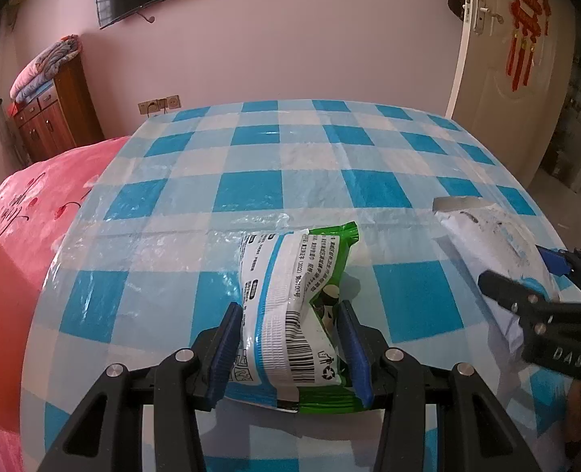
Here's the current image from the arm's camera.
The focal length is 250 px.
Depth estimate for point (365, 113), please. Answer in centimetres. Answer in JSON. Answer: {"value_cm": 35.0}
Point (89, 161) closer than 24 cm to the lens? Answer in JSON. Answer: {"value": false}
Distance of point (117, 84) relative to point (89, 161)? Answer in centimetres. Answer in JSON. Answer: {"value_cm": 125.1}
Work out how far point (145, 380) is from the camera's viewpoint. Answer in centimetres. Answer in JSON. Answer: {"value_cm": 6.5}
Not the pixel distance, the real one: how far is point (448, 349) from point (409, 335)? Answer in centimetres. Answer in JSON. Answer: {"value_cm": 3.0}
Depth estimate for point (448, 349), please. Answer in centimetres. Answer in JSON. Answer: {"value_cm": 11.7}
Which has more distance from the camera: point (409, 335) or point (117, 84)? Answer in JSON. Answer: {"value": "point (117, 84)"}
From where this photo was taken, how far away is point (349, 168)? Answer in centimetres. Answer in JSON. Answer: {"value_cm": 23.5}
